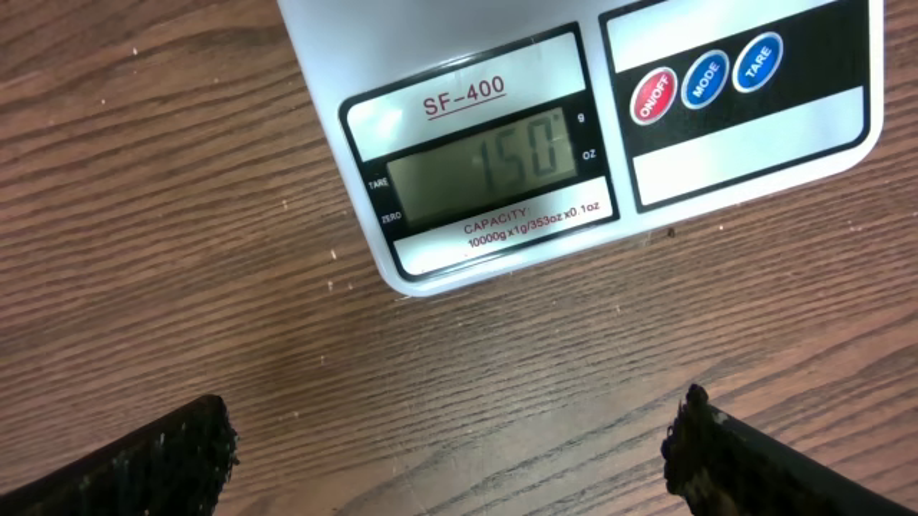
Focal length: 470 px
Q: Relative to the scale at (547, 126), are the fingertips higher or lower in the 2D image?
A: lower
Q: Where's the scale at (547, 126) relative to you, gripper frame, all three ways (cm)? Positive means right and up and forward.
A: +2.5, +4.8, +6.3
